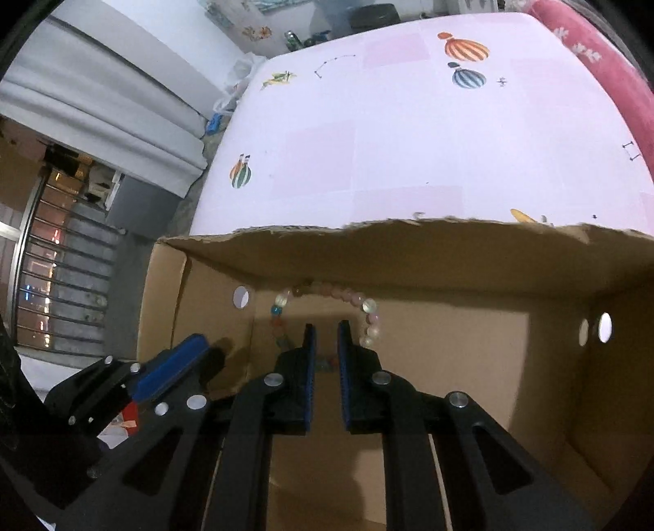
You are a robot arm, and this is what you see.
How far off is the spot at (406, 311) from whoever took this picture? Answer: about 170 mm
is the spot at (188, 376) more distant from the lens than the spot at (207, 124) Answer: no
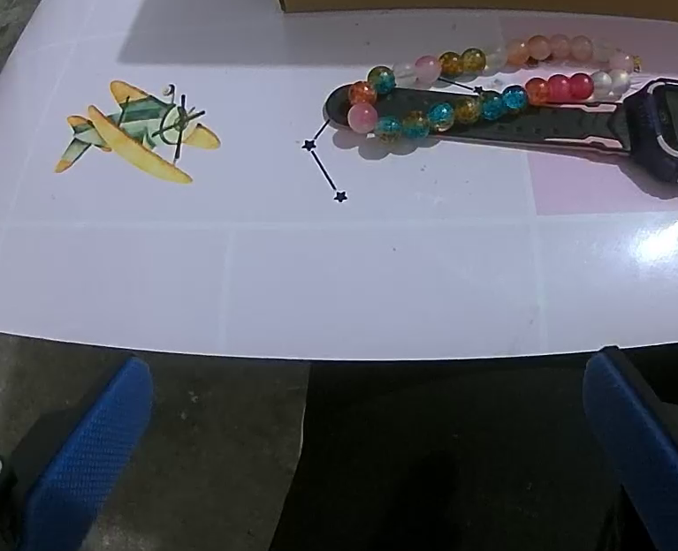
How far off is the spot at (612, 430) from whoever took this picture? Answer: about 94 mm
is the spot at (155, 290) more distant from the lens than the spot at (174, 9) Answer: no
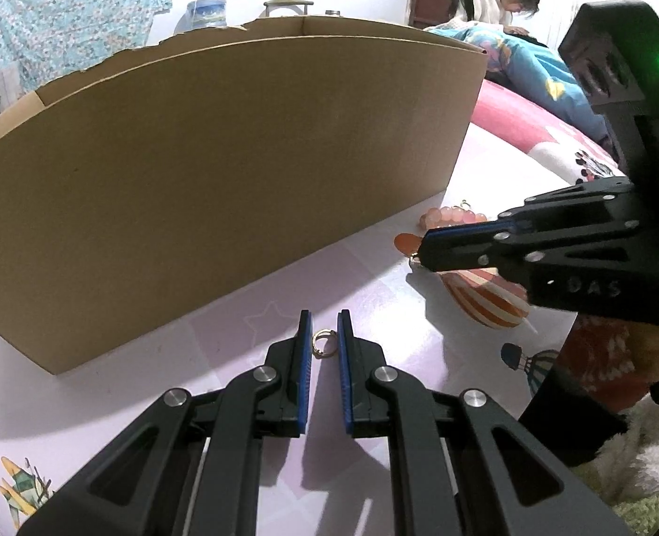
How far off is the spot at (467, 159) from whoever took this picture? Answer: about 230 mm
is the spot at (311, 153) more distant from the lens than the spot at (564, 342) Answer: no
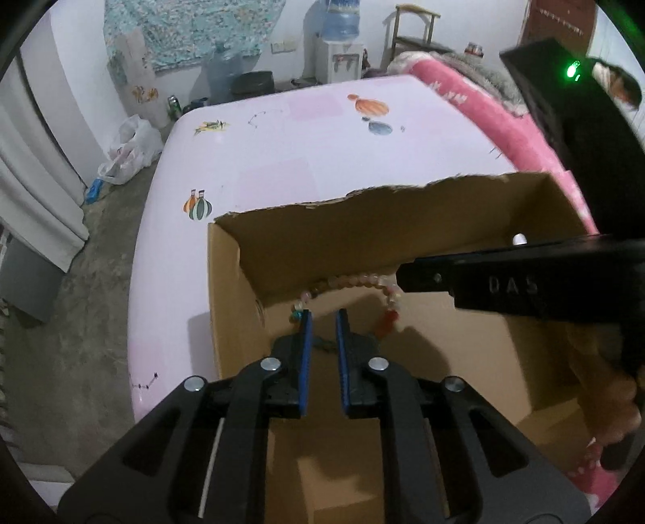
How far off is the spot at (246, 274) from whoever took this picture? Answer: about 178 mm
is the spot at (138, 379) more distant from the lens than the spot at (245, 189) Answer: no
